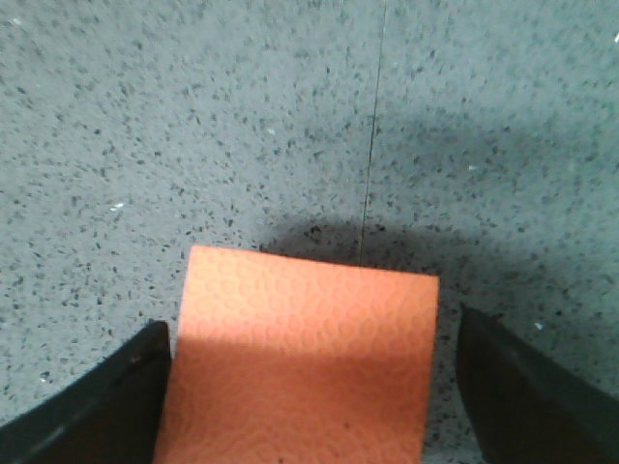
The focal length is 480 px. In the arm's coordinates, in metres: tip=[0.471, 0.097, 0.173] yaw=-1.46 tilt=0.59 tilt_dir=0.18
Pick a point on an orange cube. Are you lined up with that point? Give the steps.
Orange cube: at (302, 360)
Where the gripper would land: (318, 351)
Gap right in the picture ~ -0.004 m
Gap up in the picture ~ -0.002 m
Picture right, in the arm's axes = (cos(yaw), sin(yaw)) = (cos(-1.46), sin(-1.46)) = (0.111, -0.994)
Picture up, in the arm's axes = (-sin(yaw), cos(yaw)) = (0.994, 0.111)
Move = gap right * picture right + gap up * picture up = -0.004 * (0.111, -0.994) + (-0.002) * (0.994, 0.111) = (-0.002, 0.004) m
Goal = tip + move = (0.471, 0.097) + (-0.002, 0.004) = (0.469, 0.101) m
Distance to move = sqrt((-0.002)**2 + 0.004**2) = 0.004 m
Lined up (within 0.02 m)? 0.004 < 0.02, so yes
